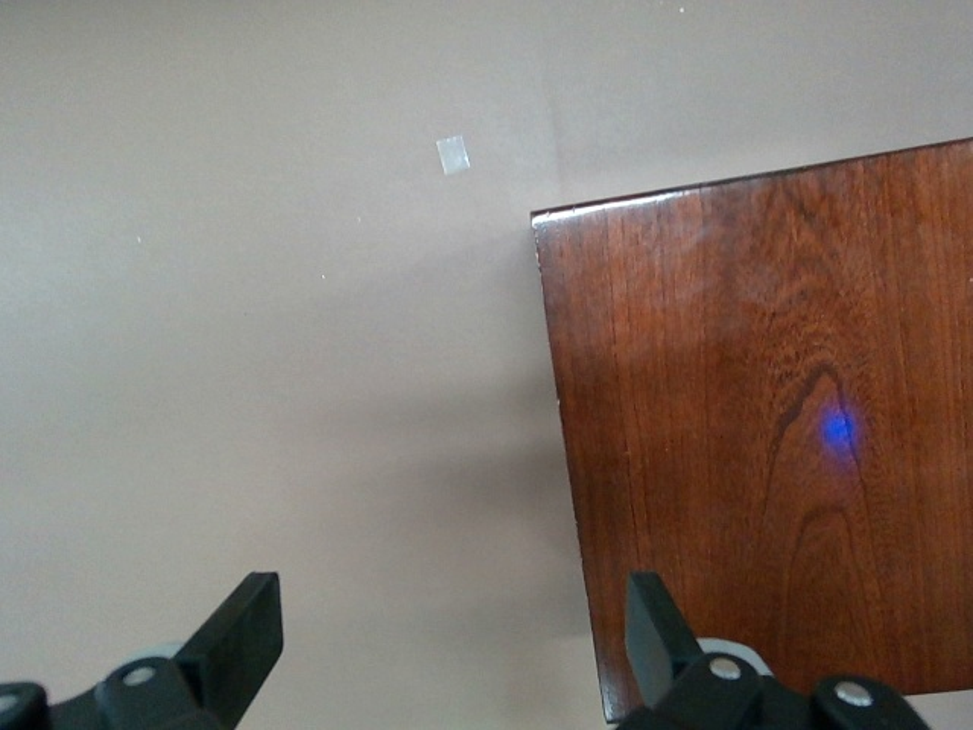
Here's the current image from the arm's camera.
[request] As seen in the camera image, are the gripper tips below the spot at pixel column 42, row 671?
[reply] No.
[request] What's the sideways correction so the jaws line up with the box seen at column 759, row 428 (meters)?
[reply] Something like 0.170 m to the right.
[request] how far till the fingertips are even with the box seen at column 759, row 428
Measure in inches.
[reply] Close to 7.4 in.
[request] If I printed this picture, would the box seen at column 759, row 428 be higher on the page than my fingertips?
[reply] Yes.
